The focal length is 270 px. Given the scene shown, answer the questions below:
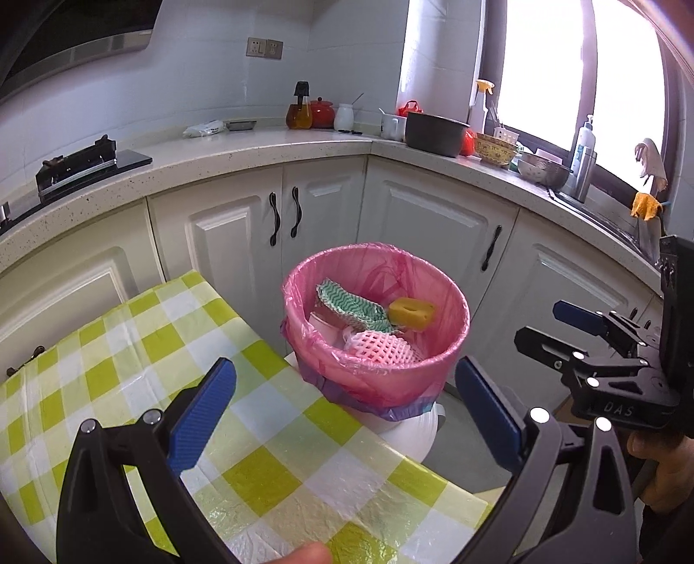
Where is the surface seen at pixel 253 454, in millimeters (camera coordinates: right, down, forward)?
(-90, 165, 213)

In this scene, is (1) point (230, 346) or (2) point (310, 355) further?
(1) point (230, 346)

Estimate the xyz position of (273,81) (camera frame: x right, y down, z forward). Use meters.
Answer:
(-0.306, -0.867, 0.867)

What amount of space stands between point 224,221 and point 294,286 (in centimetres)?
26.4

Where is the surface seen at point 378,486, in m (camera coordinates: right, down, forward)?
(0.032, 0.192, 0.202)

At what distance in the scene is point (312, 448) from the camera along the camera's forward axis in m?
0.230

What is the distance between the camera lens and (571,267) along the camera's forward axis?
468 mm

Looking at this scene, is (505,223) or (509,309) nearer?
(505,223)

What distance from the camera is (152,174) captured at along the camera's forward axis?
0.967 ft

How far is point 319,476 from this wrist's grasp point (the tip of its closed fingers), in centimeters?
16.6

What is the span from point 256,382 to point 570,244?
67.2cm

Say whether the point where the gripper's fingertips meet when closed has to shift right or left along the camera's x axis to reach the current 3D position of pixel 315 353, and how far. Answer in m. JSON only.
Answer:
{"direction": "left", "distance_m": 0.029}

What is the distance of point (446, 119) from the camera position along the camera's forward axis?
0.540 m

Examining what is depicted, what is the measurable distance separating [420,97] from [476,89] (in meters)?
0.276

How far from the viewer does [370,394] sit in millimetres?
263

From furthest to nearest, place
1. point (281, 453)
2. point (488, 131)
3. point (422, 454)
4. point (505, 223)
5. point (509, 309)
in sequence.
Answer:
point (488, 131) > point (509, 309) > point (505, 223) > point (422, 454) > point (281, 453)

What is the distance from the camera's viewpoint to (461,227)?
2.066 feet

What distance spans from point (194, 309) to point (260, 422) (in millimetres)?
211

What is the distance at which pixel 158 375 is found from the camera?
10.19 inches

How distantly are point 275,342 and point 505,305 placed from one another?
682mm

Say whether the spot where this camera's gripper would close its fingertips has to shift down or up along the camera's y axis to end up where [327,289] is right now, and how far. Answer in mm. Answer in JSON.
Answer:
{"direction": "up", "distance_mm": 29}

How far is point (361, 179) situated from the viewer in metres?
0.747

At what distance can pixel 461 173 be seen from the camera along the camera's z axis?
0.548 meters

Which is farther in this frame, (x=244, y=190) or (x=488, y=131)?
(x=488, y=131)

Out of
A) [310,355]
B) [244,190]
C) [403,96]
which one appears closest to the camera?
[310,355]

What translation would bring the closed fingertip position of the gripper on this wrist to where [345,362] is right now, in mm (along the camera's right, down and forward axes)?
(0, 35, 107)

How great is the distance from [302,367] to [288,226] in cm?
40.8
